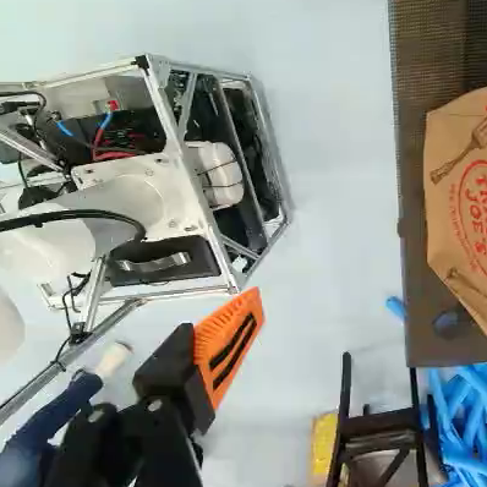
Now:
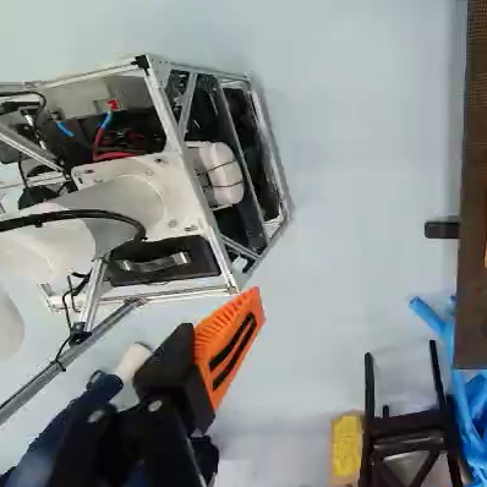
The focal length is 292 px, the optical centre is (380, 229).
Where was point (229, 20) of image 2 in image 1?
[193, 19]
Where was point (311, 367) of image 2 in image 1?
[290, 366]
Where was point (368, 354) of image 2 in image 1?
[347, 353]
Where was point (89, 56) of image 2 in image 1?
[59, 58]
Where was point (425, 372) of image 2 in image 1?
[402, 371]
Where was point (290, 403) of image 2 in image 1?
[271, 402]
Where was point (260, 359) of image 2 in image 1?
hidden
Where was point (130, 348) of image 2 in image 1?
[111, 347]
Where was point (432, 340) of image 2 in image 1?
hidden
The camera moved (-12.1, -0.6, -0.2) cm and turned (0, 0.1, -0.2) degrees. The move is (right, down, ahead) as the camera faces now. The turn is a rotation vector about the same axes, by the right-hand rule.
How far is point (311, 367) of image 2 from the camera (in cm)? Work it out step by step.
In image 1: (290, 366)
Lens distortion: small
With the camera's turn undone = (290, 366) rotated by (0, -0.1, 0.2) degrees = (289, 366)
Shift in x = 289 - 311 = -22 px
Pixels from centre = 289 - 380 = -91 px
Depth = (focal length · move right - pixels from centre · move ahead) / shift = (292 · (-12.1) - (-91) · (-0.2)) / (-22) = (-3533.2 - 18.2) / (-22) = -3551.4 / (-22) = 161.4 cm
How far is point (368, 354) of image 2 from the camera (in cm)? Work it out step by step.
In image 1: (347, 353)
Lens distortion: small
With the camera's turn undone = (347, 353) rotated by (0, -0.1, 0.2) degrees = (346, 353)
Shift in x = 346 - 368 = -22 px
Pixels from centre = 346 - 380 = -34 px
Depth = (focal length · move right - pixels from centre · move ahead) / shift = (292 · (-12.1) - (-34) · (-0.2)) / (-22) = (-3533.2 - 6.8) / (-22) = -3540 / (-22) = 160.9 cm
